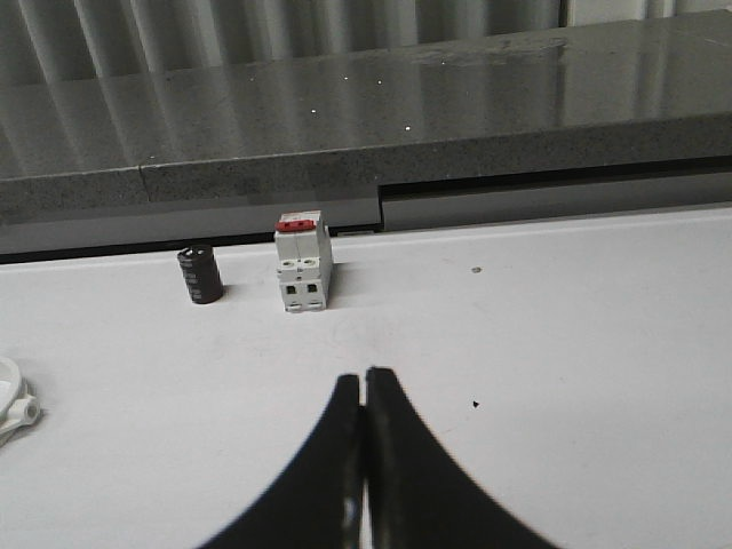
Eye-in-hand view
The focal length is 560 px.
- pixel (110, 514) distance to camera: 314 mm
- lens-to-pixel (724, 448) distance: 305 mm
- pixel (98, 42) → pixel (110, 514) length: 1025 mm
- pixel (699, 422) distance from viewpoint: 323 mm
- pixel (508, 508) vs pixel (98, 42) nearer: pixel (508, 508)
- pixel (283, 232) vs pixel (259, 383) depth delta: 60 mm
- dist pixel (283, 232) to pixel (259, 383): 125 mm
